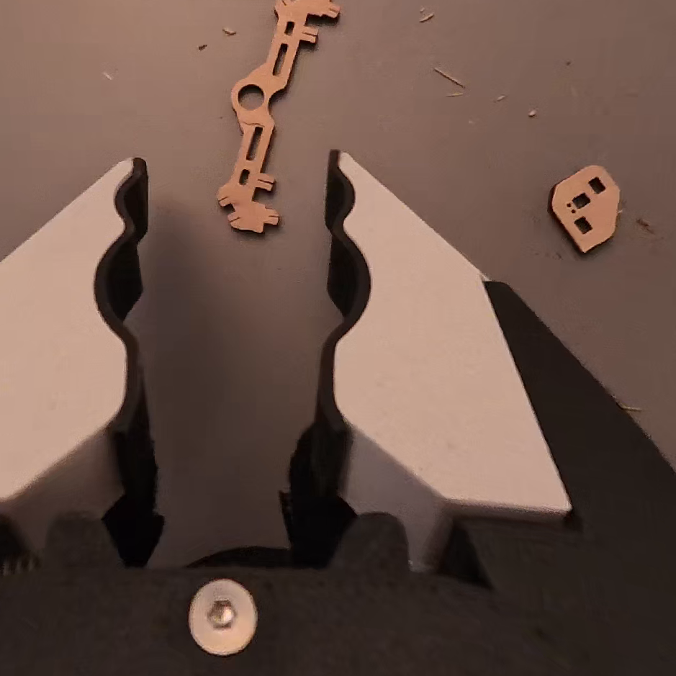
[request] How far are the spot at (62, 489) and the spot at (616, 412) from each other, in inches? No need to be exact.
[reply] Approx. 3in
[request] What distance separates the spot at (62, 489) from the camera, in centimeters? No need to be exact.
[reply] Approx. 7cm
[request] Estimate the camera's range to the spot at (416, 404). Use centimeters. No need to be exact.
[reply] Approx. 8cm
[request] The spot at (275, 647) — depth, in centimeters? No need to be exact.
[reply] Approx. 5cm
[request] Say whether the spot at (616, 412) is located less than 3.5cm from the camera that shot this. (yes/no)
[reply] No
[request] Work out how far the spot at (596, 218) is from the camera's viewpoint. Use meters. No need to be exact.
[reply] Approx. 0.17m
